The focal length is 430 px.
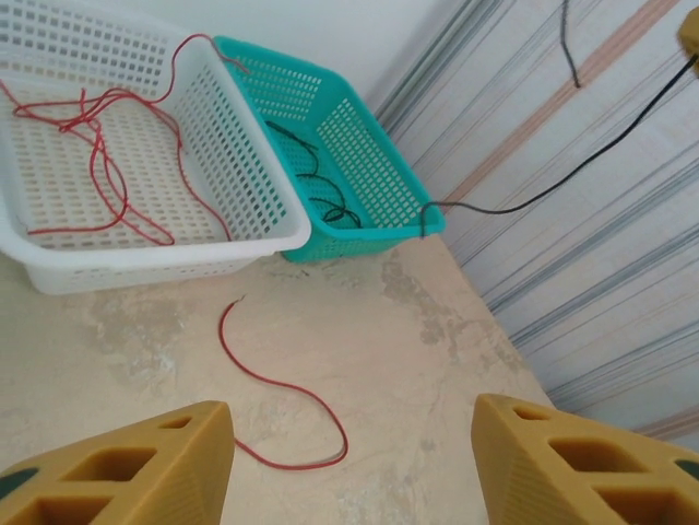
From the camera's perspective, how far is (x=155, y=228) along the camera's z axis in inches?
17.76

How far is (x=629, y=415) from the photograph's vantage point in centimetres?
69.3

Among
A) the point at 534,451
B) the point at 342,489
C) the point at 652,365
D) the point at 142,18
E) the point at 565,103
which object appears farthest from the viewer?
the point at 565,103

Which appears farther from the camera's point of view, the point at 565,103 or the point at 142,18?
the point at 565,103

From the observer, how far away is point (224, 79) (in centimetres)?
52.1

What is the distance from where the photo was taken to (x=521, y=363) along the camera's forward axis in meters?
0.72

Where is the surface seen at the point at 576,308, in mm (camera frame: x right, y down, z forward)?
(402, 85, 735)

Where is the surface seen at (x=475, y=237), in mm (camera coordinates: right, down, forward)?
(261, -44, 852)

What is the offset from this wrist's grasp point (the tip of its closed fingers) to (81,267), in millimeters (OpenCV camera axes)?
(-177, -29, 188)

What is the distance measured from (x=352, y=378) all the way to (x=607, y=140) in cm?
56.6

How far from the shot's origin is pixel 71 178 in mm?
428

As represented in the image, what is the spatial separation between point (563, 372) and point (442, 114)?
1.803ft

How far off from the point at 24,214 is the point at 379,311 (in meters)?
0.41

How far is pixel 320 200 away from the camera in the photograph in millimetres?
655

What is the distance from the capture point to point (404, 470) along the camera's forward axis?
1.503 feet

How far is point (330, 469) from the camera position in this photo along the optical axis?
41.0 cm

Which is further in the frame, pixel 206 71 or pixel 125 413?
pixel 206 71

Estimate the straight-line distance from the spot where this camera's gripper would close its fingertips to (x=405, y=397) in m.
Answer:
0.46

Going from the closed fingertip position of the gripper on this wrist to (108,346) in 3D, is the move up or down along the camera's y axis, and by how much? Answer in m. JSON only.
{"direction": "down", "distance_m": 0.039}

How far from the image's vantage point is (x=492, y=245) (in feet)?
2.72

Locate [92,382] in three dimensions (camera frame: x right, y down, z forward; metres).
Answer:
(-0.203, 0.098, 0.338)

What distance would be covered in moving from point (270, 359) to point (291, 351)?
0.03m

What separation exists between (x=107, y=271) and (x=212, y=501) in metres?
0.30

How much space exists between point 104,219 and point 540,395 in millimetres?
680

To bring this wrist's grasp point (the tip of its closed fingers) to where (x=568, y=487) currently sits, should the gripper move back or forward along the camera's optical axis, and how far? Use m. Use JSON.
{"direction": "back", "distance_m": 0.036}

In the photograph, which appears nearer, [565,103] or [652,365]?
[652,365]

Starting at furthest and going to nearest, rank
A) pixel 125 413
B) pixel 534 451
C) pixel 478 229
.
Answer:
pixel 478 229 → pixel 125 413 → pixel 534 451
